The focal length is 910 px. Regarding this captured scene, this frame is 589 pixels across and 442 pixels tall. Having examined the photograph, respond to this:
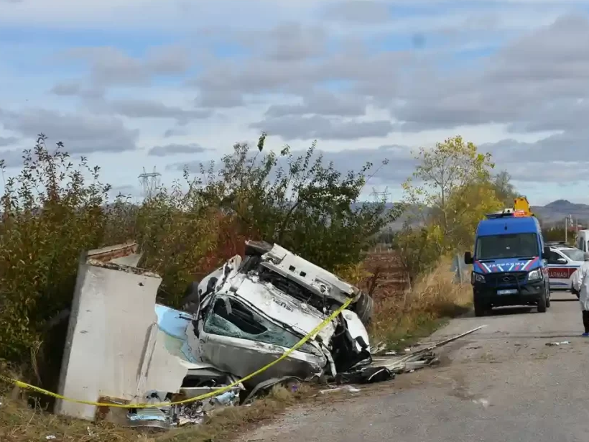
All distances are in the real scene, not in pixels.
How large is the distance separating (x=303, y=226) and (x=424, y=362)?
694cm

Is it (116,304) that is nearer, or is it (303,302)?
(116,304)

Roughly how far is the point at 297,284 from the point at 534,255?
12600mm

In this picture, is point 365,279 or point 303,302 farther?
point 365,279

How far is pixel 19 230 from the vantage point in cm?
1159

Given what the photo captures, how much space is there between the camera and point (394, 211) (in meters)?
21.5

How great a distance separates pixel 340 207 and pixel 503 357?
6.95 metres

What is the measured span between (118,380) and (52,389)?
1.00 meters

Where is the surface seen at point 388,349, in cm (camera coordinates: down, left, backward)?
(246, -181, -1740)

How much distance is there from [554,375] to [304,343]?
360 cm

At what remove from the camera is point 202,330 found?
12.8 metres

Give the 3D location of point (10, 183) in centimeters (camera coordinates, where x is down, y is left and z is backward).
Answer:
(-51, 390, -1267)

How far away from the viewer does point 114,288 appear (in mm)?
11301

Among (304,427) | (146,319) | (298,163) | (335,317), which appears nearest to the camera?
(304,427)

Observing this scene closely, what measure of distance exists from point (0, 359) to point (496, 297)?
16.3m

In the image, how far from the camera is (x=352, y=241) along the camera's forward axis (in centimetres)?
2084

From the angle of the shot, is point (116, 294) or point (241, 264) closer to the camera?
point (116, 294)

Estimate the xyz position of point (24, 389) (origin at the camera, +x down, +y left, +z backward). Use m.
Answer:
(2.00, 3.22, -10.96)

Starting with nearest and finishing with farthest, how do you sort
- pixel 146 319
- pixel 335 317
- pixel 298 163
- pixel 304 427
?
pixel 304 427 < pixel 146 319 < pixel 335 317 < pixel 298 163

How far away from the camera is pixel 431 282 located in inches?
1239

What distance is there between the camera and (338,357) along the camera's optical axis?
1394cm

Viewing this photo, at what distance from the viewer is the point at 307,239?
822 inches

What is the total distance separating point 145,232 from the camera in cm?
1481
